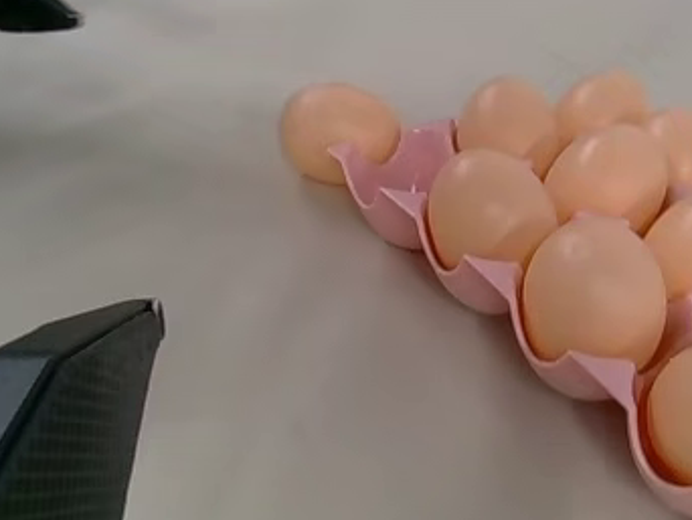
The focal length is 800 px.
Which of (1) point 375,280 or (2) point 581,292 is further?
(1) point 375,280

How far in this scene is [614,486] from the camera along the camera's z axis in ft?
0.703

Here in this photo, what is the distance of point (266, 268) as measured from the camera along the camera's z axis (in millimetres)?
286

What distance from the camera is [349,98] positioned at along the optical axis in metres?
0.315

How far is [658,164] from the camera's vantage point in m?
0.270

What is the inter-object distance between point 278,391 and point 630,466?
10.3cm

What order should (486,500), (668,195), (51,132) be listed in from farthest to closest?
(51,132) > (668,195) > (486,500)

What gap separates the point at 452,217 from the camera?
25.6 cm

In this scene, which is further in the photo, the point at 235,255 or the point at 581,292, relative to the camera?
the point at 235,255

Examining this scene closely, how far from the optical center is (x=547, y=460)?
0.221 m

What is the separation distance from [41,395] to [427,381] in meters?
0.182

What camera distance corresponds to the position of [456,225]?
25.5 cm

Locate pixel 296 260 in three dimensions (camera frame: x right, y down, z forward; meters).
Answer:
(-0.017, 0.000, 0.291)

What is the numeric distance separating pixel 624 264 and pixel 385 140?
0.389 ft

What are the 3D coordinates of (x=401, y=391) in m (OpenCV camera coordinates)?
(0.017, 0.039, 0.240)

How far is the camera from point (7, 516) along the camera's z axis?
2.52 inches

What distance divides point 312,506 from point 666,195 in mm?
163

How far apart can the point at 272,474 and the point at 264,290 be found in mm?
78

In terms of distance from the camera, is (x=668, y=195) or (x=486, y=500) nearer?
(x=486, y=500)

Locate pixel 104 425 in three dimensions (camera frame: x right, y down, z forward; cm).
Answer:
(-2.5, 1.7, 8.5)

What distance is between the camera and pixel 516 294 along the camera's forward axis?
234 mm

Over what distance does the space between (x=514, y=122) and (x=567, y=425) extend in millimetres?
122

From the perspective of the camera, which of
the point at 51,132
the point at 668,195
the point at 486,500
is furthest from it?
the point at 51,132
